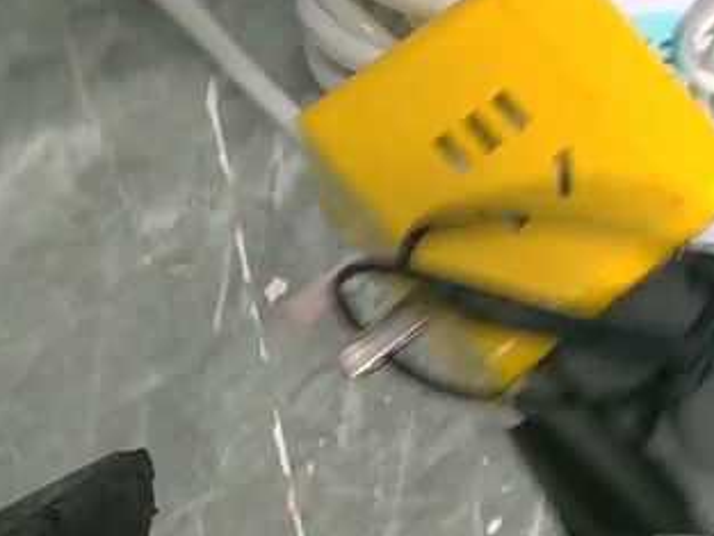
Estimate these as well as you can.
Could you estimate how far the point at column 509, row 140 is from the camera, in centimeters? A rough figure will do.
It's roughly 17 cm from the lens.

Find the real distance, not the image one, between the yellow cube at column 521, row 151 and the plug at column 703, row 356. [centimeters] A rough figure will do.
About 5 cm.

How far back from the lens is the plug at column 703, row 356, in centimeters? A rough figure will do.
Maybe 16 cm.

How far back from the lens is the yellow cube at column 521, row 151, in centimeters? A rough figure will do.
Maybe 17 cm.

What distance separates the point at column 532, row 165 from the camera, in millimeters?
It's 168 mm away.

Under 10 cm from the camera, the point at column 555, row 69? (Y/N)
N

